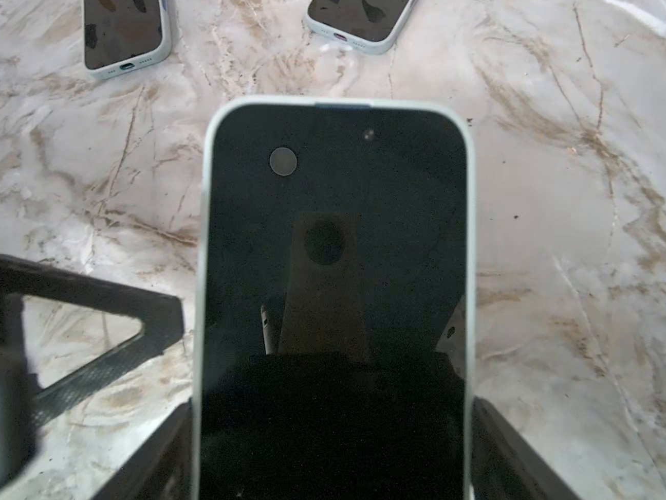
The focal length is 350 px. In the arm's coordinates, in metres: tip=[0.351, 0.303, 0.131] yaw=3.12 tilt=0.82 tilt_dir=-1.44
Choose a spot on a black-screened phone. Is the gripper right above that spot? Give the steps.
Black-screened phone: pixel (335, 291)
Spot straight below the gripper: (329, 418)
Gap right in the picture ≈ 0.004 m
Gap up in the picture ≈ 0.030 m
Picture right, in the arm's axes = (cos(yaw), sin(yaw)) = (cos(3.12), sin(3.12)) = (-1.000, 0.022)
Picture up, in the arm's axes = (-sin(yaw), cos(yaw)) = (-0.022, -1.000)
Move = gap right × picture right + gap up × picture up = 0.004 × (-1.000, 0.022) + 0.030 × (-0.022, -1.000) = (-0.005, -0.030) m
Target = tip + move = (0.351, 0.303) + (-0.005, -0.030) = (0.346, 0.273) m
Length of the move = √((-0.005)² + (-0.030)²) = 0.030 m
Lined up (within 0.02 m)? 0.030 ≥ 0.02, so no
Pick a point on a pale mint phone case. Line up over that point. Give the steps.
Pale mint phone case: pixel (203, 244)
Spot straight below the gripper: (329, 418)
Gap right in the picture ≈ -0.029 m
Gap up in the picture ≈ 0.041 m
Picture right, in the arm's axes = (cos(yaw), sin(yaw)) = (cos(3.12), sin(3.12)) = (-1.000, 0.022)
Picture up, in the arm's axes = (-sin(yaw), cos(yaw)) = (-0.022, -1.000)
Move = gap right × picture right + gap up × picture up = -0.029 × (-1.000, 0.022) + 0.041 × (-0.022, -1.000) = (0.028, -0.042) m
Target = tip + move = (0.351, 0.303) + (0.028, -0.042) = (0.379, 0.261) m
Length of the move = √(0.028² + (-0.042)²) = 0.050 m
Lined up already (within 0.02 m)? 0.050 ≥ 0.02, so no
